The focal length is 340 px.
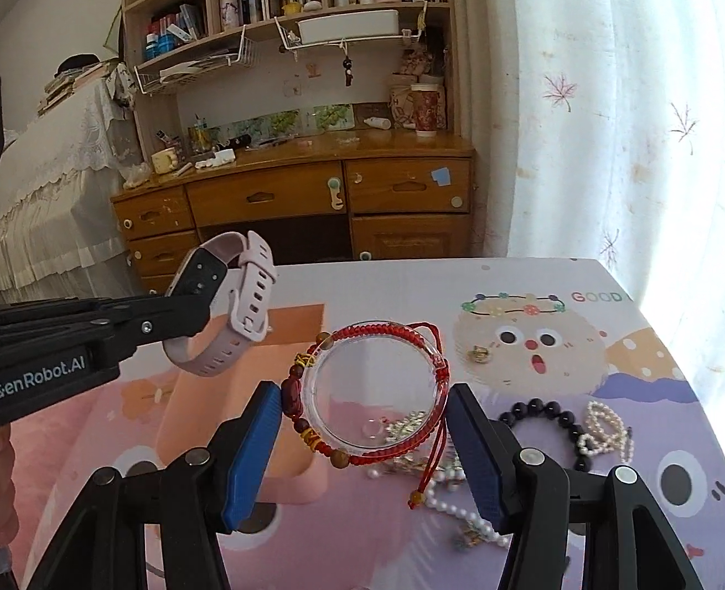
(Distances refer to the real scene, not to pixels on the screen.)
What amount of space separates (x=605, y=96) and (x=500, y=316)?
0.403 m

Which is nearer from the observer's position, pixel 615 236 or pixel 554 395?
pixel 554 395

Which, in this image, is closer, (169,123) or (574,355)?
(574,355)

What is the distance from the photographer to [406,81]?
1.085 m

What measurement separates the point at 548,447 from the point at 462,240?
80.4cm

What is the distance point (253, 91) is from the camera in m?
1.213

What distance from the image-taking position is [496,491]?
0.065 meters

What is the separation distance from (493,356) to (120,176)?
4.653 ft

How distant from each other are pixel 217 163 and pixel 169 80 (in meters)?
0.407

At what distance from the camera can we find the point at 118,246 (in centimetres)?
108.7

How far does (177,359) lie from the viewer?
0.423 feet

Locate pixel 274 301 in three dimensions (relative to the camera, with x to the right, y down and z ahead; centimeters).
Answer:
(-11.3, 0.8, 43.0)

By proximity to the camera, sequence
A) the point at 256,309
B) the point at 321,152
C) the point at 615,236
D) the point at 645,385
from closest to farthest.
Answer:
the point at 256,309 < the point at 645,385 < the point at 615,236 < the point at 321,152

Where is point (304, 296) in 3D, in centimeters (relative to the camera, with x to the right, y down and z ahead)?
(-7.5, 0.1, 43.4)

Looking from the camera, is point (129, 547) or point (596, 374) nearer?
point (129, 547)

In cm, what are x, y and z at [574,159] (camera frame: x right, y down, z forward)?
(35.5, -23.1, 46.0)

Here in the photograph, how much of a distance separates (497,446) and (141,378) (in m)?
0.390

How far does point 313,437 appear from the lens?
114 mm

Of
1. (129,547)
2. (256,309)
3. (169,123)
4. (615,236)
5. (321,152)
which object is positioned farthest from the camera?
(169,123)

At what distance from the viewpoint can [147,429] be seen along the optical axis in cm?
26.9

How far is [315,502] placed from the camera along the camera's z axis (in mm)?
214

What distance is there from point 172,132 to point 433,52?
1133 mm

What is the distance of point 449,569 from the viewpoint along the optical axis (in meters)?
0.162
